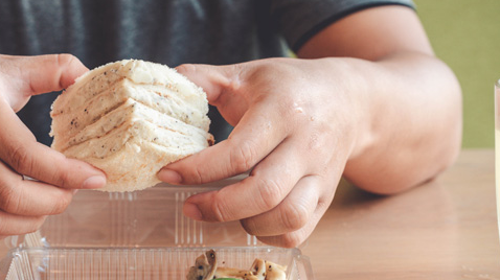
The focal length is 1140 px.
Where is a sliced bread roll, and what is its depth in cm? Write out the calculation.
Position in the image: (130, 120)
Edges: (52, 126), (207, 116)
Size in pixels = √((207 − 52)² + (126 − 116)²) = 155 px
Actual size ≈ 8.7 cm
Depth = focal length × actual size ÷ size in pixels = 1140 × 8.7 ÷ 155 = 64.0 cm
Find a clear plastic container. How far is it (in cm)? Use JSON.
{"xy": [129, 266], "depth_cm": 69.3}
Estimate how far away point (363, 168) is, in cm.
79.7
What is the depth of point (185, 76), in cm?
66.4
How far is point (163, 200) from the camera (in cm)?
80.3
